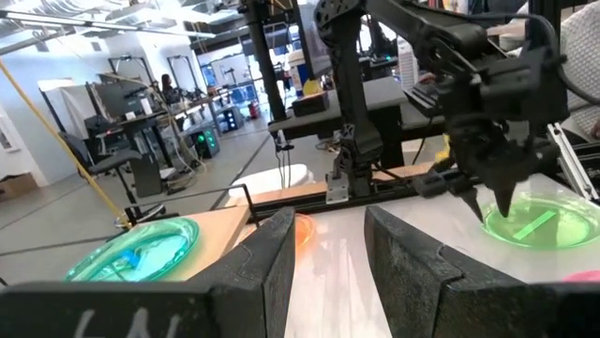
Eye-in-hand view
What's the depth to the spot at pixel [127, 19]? 475.6 centimetres
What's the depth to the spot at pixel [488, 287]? 4.7 centimetres
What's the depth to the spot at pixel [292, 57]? 116.0 centimetres
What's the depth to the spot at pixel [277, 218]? 9.5 centimetres
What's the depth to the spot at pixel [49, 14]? 412.6 centimetres
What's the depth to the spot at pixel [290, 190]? 83.6 centimetres
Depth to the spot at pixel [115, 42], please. 507.4 centimetres
